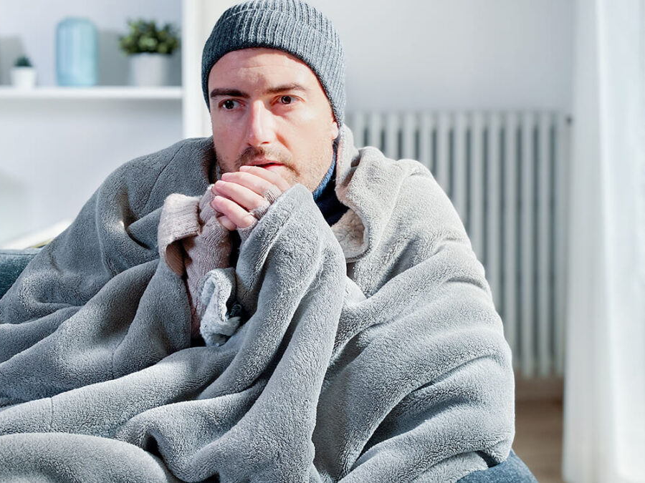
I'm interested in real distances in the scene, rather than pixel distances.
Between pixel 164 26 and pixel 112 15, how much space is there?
210mm

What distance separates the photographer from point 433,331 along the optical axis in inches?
43.2

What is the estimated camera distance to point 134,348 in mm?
1155

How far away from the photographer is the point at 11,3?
9.28 feet

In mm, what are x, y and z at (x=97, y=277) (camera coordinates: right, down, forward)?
(-356, 58, 1325)

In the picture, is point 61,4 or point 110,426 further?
point 61,4

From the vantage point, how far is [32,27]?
9.33ft

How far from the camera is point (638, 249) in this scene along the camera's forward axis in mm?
2125

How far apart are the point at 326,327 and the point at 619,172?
1.39 metres

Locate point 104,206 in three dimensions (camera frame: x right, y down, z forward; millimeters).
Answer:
(-351, -57, 1352)

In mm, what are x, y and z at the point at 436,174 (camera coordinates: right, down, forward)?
(412, -245, 3062)

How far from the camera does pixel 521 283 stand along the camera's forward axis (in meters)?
3.08

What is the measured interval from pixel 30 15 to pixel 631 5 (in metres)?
1.91

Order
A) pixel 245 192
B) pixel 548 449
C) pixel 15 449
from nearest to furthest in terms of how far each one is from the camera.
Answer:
1. pixel 15 449
2. pixel 245 192
3. pixel 548 449

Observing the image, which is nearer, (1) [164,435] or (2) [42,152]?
(1) [164,435]

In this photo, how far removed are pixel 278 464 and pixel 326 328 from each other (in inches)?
6.8

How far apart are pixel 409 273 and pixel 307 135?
0.28 meters

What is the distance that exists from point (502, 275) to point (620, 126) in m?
1.06

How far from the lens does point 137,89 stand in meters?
2.65

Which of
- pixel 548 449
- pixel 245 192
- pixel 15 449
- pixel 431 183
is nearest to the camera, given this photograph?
pixel 15 449

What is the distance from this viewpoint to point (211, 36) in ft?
4.30

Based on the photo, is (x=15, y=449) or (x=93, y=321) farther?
(x=93, y=321)

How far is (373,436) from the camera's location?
1.08 metres
